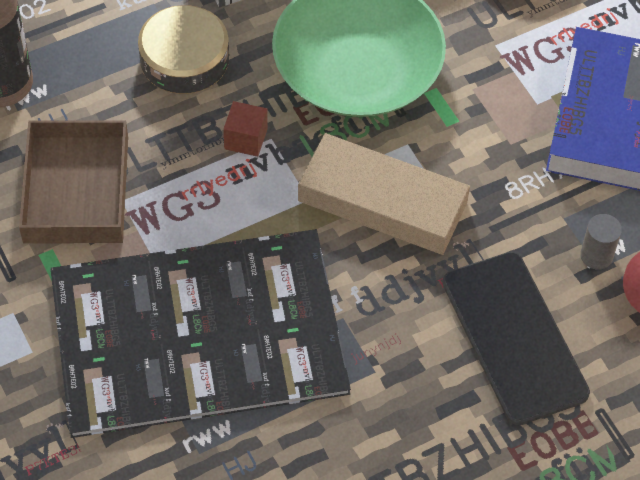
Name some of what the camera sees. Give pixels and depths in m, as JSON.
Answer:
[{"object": "cylinder", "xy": [600, 241], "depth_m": 1.521}, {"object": "tray", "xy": [74, 182], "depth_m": 1.595}]

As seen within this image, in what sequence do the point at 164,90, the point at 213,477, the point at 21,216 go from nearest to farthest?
1. the point at 213,477
2. the point at 21,216
3. the point at 164,90

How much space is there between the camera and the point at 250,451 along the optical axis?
146.1 cm

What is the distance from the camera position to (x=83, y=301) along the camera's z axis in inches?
59.94

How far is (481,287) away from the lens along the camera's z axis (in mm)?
1538

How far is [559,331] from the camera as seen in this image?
151.7 centimetres

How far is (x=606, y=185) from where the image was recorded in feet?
5.271

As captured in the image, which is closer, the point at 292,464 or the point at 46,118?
the point at 292,464

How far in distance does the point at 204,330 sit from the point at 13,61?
313 mm

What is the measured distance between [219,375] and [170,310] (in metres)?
0.077

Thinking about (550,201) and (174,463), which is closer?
(174,463)

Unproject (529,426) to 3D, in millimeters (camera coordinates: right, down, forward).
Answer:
(177, 157, 1477)

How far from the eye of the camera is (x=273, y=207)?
158.8cm

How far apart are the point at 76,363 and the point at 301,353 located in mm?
192

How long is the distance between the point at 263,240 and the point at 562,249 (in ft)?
0.880

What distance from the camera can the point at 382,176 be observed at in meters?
1.573

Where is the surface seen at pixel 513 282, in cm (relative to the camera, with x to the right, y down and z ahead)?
(17.0, 3.7, 154.1)

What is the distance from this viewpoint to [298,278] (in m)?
1.538
